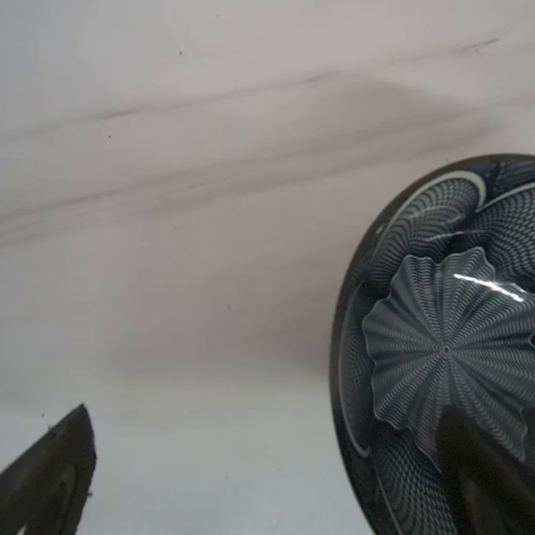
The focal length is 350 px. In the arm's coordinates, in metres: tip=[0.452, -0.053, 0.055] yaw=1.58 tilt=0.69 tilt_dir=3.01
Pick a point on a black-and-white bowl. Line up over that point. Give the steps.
Black-and-white bowl: at (531, 349)
Where the gripper would land: (255, 394)
Gap right in the picture ≈ 0.098 m
Gap up in the picture ≈ 0.016 m
Picture right, in the arm's axes = (cos(yaw), sin(yaw)) = (cos(1.58), sin(1.58)) = (-0.009, 1.000)
Picture up, in the arm's axes = (-sin(yaw), cos(yaw)) = (-1.000, -0.009)
Move = gap right × picture right + gap up × picture up = 0.098 × (-0.009, 1.000) + 0.016 × (-1.000, -0.009) = (-0.017, 0.098) m
Goal = tip + move = (0.452, -0.053) + (-0.017, 0.098) = (0.435, 0.045) m
Distance to move = √((-0.017)² + 0.098²) = 0.099 m
Lined up to begin with (within 0.02 m)? 0.099 ≥ 0.02, so no
